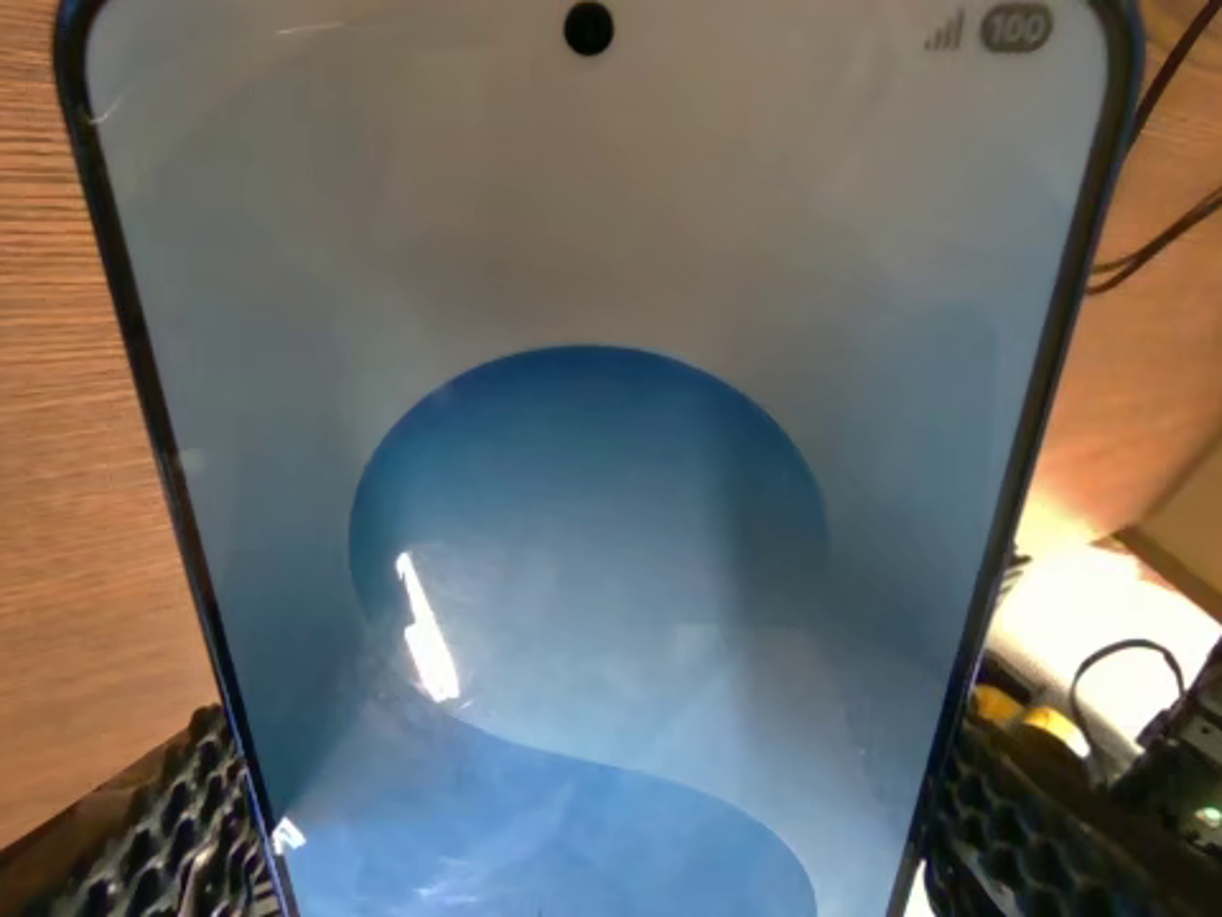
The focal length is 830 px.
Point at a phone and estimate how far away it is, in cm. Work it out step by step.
Pixel: (599, 276)
Opposite edges: (159, 458), (1032, 458)
Size in the image = 1032 - 159 = 873 px
Real size ≈ 7.5 cm
Distance from the camera = focal length · real size / size in the image = 830 · 7.5 / 873 = 7.1 cm
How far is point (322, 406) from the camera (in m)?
0.069
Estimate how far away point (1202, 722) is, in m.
0.309
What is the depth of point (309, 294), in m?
0.065
